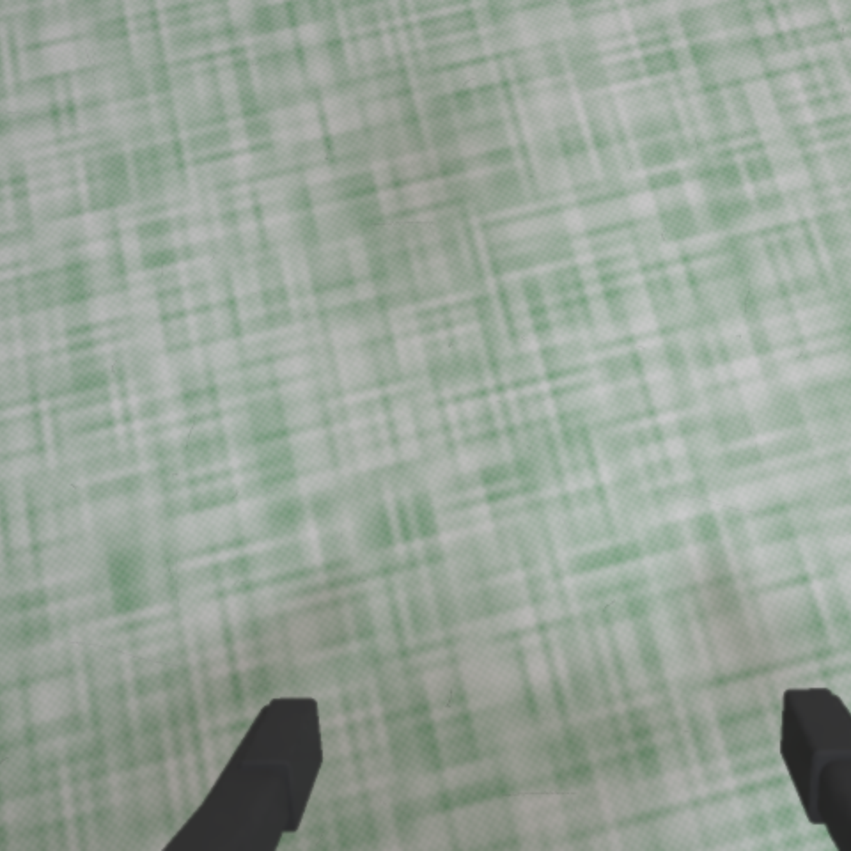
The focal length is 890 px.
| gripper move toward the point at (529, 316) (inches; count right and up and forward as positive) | [+0, +2, +5] |
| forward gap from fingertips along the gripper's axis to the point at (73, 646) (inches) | 3 |
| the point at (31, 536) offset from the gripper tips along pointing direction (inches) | 4 |
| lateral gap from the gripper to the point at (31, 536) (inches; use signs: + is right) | -6 |
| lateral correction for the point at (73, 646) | left |
